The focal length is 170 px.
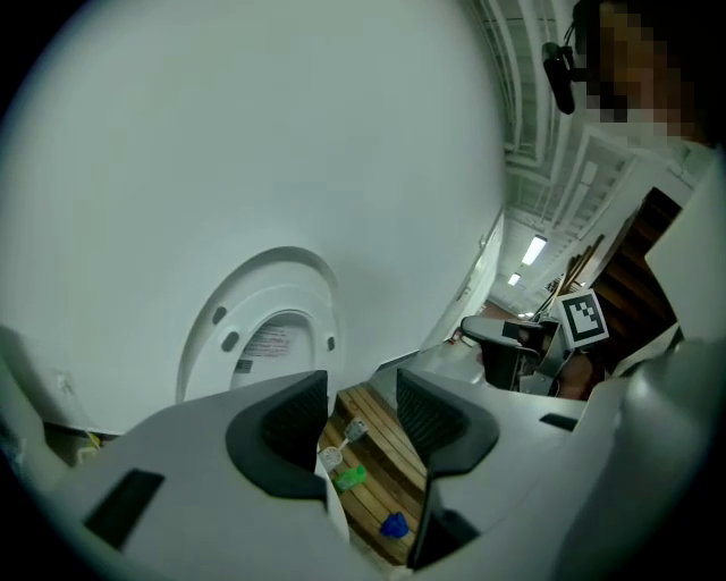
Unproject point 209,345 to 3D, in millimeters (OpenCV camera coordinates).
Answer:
(-324, 123, 287)

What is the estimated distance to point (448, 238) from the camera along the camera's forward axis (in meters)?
1.004

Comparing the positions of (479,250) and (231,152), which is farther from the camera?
(479,250)

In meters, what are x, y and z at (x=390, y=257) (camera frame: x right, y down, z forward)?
(0.123, -0.128, 0.699)

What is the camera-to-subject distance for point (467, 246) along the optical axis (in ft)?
4.408

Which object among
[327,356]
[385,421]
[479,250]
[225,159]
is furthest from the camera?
[479,250]

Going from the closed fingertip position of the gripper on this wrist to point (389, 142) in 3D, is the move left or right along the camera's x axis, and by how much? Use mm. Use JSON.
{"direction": "right", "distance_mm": 78}

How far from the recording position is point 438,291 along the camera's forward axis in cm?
134.1

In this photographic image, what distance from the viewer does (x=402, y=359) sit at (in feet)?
5.423

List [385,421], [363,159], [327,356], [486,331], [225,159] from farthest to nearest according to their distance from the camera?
1. [385,421]
2. [327,356]
3. [363,159]
4. [225,159]
5. [486,331]

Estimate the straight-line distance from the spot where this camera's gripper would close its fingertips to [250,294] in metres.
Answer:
0.334

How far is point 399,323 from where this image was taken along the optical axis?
3.698 feet

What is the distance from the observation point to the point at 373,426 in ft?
3.013

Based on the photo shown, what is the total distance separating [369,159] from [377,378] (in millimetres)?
1424

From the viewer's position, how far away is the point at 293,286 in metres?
0.404

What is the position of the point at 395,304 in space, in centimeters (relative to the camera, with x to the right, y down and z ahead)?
(19.1, 9.3, 94.2)

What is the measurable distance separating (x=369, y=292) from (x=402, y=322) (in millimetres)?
538

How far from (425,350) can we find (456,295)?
90.8 centimetres

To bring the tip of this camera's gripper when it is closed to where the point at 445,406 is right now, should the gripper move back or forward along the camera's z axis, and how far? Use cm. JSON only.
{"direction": "back", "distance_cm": 4.4}

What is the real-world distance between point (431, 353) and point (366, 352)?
6.163 ft

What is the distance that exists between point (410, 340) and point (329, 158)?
1.500 meters

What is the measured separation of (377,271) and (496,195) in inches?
65.07

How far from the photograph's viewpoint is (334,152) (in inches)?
13.68

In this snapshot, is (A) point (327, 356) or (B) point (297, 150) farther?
(A) point (327, 356)

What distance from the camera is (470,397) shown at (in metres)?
0.064

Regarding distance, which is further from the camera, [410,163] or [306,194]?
[410,163]

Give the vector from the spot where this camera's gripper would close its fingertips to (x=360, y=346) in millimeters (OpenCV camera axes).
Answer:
(-13, 274, 817)
